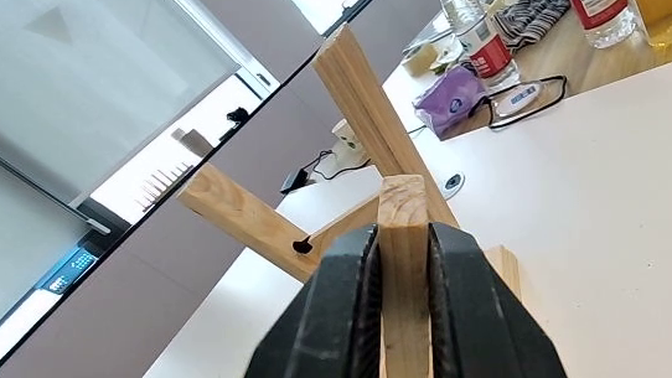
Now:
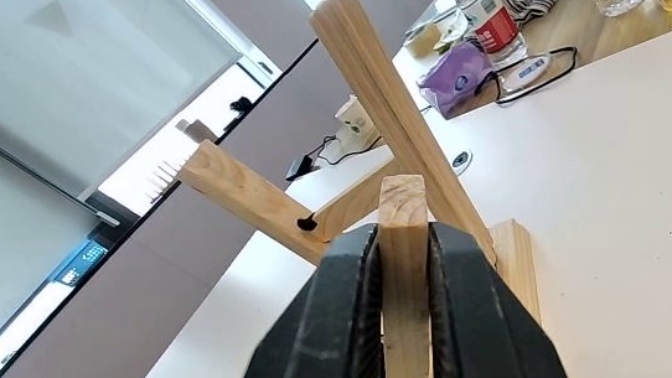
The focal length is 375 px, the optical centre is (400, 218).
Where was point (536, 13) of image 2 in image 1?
[529, 40]
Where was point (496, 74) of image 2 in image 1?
[489, 99]
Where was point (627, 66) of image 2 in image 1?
[614, 98]
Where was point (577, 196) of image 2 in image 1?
[563, 223]
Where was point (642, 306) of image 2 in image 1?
[623, 334]
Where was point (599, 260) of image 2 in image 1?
[583, 288]
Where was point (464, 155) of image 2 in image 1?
[457, 177]
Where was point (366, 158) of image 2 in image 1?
[361, 175]
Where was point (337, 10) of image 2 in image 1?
[338, 56]
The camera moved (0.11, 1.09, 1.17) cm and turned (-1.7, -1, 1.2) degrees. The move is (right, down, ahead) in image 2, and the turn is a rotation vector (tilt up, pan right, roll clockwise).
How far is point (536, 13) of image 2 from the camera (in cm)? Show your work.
Same point in image 1: (529, 40)
Lens distortion: small
With the camera's turn undone = (529, 40) rotated by (1.7, 1, -1.2) degrees = (534, 22)
Disparity in y = 22 - 13 = 9 px, too small to triangulate
Depth by eye: about 69.8 cm
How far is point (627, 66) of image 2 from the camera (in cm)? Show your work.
Same point in image 1: (614, 98)
Lens distortion: small
With the camera's turn undone = (614, 98) rotated by (1.7, 1, -1.2) degrees = (622, 80)
Disparity in y = 80 - 66 = 14 px
Pixels from centre = 80 - 218 = -138 px
Depth = (focal length * move down - pixels from centre * move ahead) / disparity = (375 * 1.09 - (-138) * 1.17) / 14 = (408.75 - (-161.46)) / 14 = 570.21 / 14 = 40.7 cm
